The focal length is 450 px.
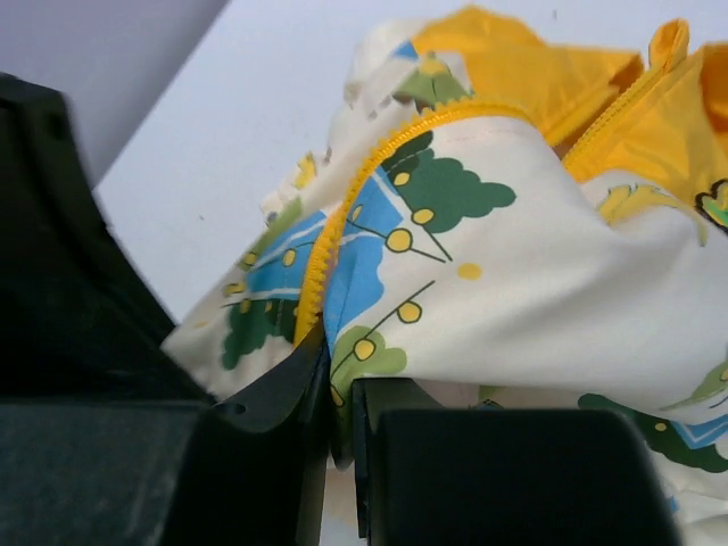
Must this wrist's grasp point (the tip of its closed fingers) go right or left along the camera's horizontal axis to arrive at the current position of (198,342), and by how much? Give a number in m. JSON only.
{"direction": "left", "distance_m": 0.051}

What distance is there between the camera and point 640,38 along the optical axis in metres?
0.35

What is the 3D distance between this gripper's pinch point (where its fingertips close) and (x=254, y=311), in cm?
3.6

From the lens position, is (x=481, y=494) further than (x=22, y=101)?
No

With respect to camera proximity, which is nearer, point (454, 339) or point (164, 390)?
point (454, 339)

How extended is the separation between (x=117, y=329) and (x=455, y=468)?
0.12 meters

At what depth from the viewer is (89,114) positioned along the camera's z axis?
2.101 ft

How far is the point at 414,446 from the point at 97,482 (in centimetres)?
2.2

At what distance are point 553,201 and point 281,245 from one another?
0.09 m

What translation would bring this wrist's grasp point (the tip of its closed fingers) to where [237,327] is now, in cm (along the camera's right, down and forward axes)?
(-4.0, 0.1, 1.3)

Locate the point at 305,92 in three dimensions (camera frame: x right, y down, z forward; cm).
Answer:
(-6.9, -21.8, 51.6)

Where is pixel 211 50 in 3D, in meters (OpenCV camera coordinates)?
(-0.229, -0.342, 0.659)

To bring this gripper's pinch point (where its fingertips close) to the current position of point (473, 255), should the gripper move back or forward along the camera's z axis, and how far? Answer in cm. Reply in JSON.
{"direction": "back", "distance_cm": 4.5}

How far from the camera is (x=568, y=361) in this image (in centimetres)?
10.4

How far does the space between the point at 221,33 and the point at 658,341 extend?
0.74 meters

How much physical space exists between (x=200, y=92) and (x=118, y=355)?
0.59 metres

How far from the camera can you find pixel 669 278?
0.393 ft

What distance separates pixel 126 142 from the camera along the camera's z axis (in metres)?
0.69

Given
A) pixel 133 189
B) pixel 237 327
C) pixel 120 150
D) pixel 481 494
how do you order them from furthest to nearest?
1. pixel 120 150
2. pixel 133 189
3. pixel 237 327
4. pixel 481 494

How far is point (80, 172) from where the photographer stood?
12.9cm

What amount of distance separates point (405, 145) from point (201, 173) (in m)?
0.49

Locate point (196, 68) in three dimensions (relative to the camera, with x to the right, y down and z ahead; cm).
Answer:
(-25.0, -31.4, 65.6)

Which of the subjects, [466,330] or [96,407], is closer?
[96,407]

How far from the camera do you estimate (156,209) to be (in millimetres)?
562

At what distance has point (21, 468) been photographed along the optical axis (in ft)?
0.10

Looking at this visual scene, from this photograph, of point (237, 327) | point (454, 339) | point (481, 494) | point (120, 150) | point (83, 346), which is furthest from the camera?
point (120, 150)

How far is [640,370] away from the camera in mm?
112
